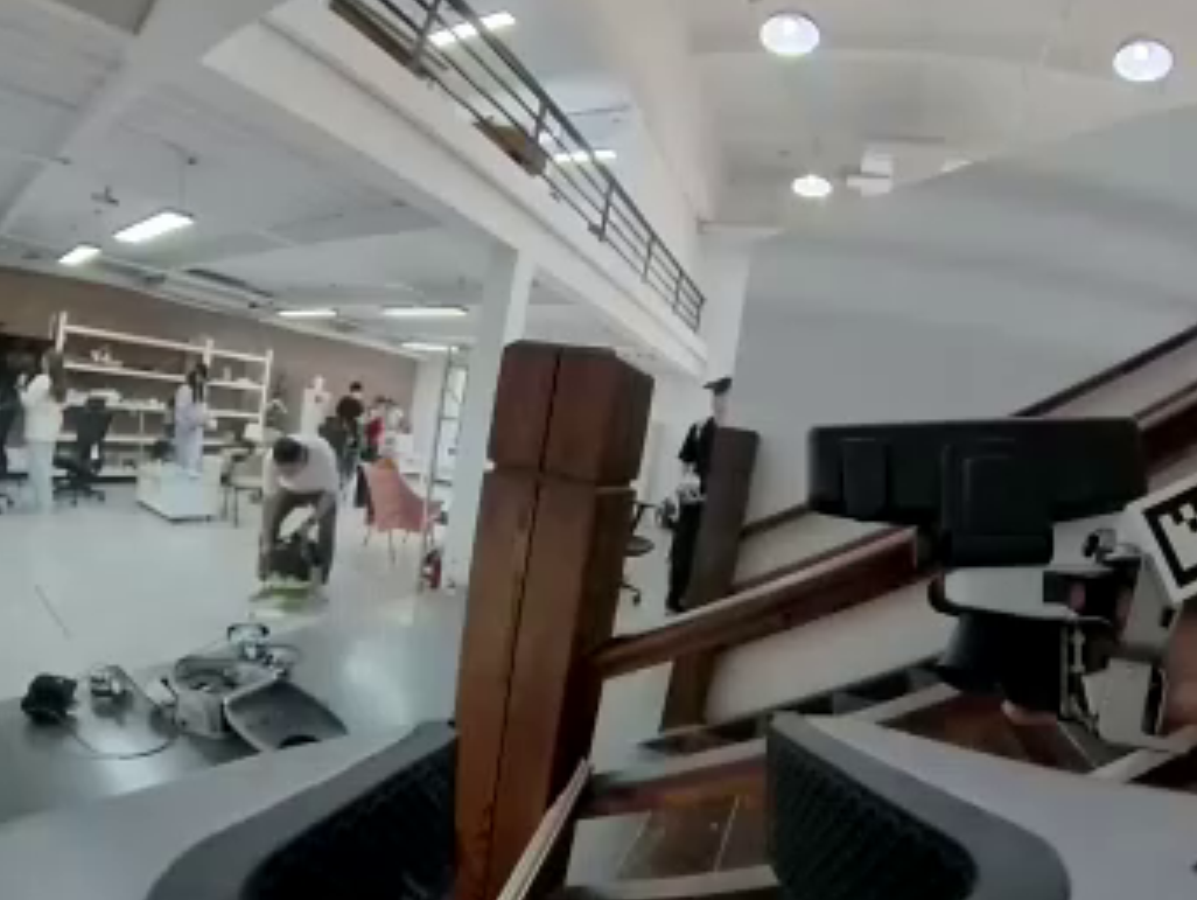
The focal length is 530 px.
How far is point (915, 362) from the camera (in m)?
1.739
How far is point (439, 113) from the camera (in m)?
2.439
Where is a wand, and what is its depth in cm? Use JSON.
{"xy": [512, 898], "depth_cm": 50.7}
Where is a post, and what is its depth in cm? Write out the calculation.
Pixel: (547, 583)
Endpoints: (461, 652), (596, 674)
Size in pixels = √((596 − 461)² + (674 − 652)²) = 137 px
True size ≈ 17.4 cm
Depth = focal length × true size / size in pixels = 530 × 17.4 / 137 = 67.3 cm
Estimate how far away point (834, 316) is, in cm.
187.6
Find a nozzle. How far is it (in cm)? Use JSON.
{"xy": [978, 485], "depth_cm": 31.6}
